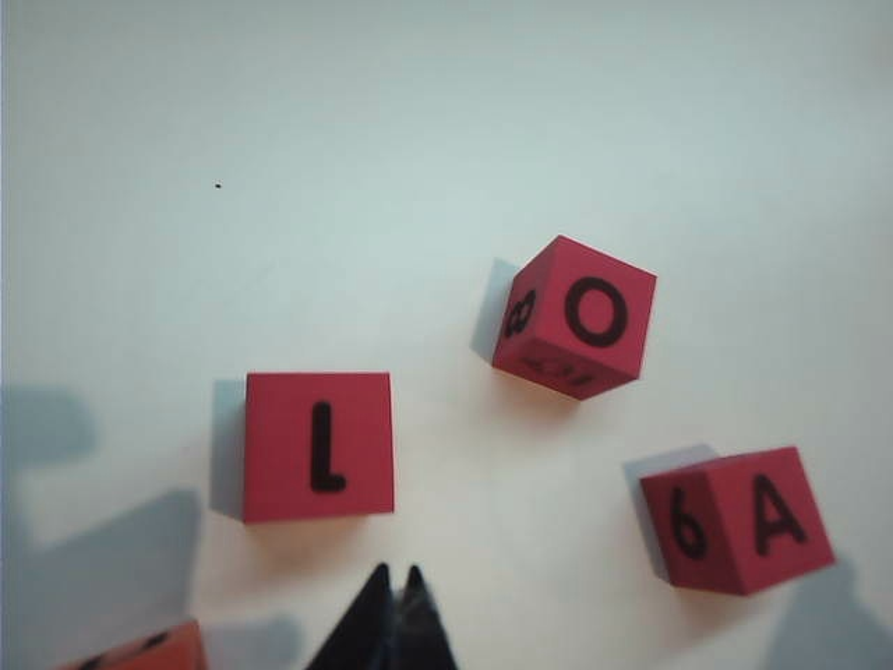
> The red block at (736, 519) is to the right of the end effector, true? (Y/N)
Y
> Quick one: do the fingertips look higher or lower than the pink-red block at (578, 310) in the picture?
The fingertips are lower in the picture.
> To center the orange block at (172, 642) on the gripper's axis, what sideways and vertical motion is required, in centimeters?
It's 7.9 centimeters left and 9.8 centimeters down in the gripper's frame.
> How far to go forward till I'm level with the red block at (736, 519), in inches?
Approx. 5.1 inches.
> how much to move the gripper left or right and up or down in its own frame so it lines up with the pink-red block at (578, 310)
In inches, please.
Shift 2.3 inches right and 1.6 inches down.
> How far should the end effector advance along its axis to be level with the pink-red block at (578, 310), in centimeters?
Close to 17.7 centimeters.
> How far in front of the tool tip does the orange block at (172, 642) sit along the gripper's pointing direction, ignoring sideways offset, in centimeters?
Something like 6.0 centimeters.
